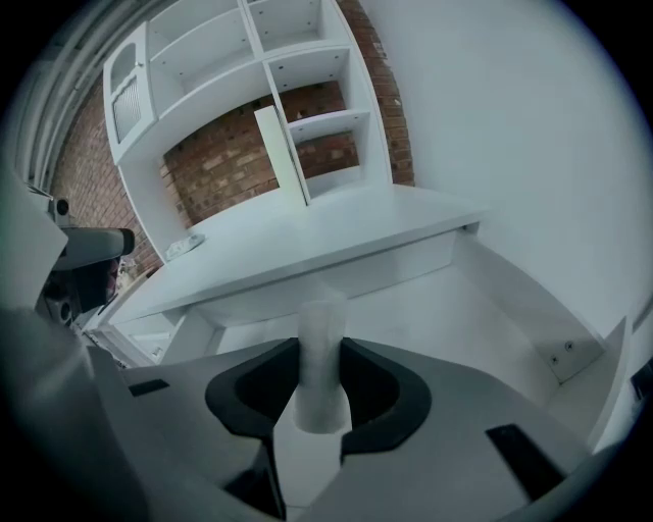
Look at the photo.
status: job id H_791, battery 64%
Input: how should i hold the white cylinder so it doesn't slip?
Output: grip it firmly around its sides
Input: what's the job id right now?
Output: the job id is H_791.
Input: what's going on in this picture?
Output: a gripper is holding a white cylinder over an open white drawer, with white shelves and a brick wall behind it.
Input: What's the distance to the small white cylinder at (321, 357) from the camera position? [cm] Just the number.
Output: 9.3
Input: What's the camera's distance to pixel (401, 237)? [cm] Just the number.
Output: 17.7
